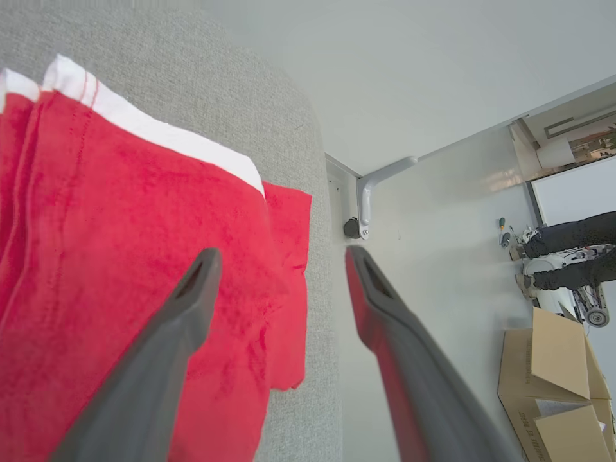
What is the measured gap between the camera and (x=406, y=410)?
64 mm

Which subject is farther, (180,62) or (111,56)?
(180,62)

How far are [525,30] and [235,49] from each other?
0.59 meters

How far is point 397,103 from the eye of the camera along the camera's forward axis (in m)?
0.71

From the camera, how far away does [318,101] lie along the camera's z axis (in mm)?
705

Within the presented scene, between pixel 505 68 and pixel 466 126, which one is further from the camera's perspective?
pixel 466 126

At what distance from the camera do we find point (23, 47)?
0.497 feet

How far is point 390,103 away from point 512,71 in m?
0.25

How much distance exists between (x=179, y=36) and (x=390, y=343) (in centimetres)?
28.1

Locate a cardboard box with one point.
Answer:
[559,378]

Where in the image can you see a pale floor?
(438, 270)

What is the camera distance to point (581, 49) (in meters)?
0.64

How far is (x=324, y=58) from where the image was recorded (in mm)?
602

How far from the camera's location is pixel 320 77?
641mm

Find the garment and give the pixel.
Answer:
(71, 257)

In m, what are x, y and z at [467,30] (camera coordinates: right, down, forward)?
(0.294, -0.370, 0.606)

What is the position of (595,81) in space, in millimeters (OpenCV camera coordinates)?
(612, -319, 715)

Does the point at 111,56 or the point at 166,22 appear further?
the point at 166,22

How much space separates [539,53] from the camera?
0.65m

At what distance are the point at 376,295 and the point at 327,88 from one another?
0.66 meters
